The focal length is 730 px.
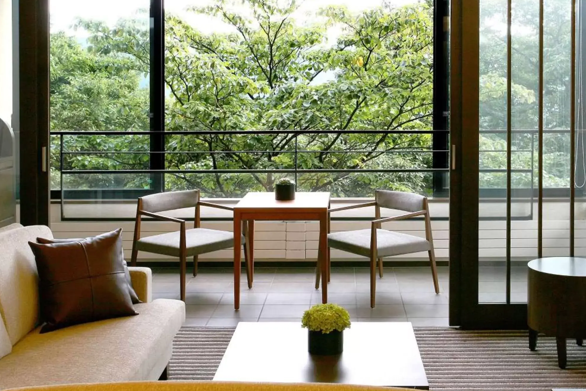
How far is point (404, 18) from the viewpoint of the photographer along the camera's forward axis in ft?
25.5

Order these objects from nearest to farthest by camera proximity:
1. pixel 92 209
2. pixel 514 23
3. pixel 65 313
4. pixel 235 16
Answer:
pixel 65 313, pixel 514 23, pixel 92 209, pixel 235 16

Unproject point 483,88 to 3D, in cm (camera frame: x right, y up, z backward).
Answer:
(107, 60, -401)

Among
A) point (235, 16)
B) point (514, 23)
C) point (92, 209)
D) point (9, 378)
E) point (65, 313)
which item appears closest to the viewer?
point (9, 378)

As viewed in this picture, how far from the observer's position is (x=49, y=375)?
2459mm

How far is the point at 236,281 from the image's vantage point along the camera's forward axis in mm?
4647

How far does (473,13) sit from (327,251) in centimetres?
171

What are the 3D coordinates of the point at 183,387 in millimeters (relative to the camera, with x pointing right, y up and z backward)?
(-210, -372, -1431)

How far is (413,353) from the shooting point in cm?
279

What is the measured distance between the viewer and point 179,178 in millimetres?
6147

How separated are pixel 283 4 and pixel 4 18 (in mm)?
4216

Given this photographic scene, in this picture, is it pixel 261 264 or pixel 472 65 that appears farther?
pixel 261 264

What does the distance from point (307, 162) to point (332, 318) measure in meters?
4.71

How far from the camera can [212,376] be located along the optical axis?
348 cm

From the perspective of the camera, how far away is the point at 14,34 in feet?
13.9

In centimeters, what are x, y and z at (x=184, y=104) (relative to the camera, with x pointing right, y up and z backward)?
(-119, 100, -805)

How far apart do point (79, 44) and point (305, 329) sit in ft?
10.9

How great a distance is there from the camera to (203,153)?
5.65 m

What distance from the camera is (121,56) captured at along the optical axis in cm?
581

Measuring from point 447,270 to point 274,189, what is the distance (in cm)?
161

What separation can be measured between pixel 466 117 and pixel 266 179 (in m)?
2.78

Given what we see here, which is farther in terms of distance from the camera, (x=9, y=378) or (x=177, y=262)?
(x=177, y=262)

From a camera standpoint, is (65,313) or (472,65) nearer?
(65,313)
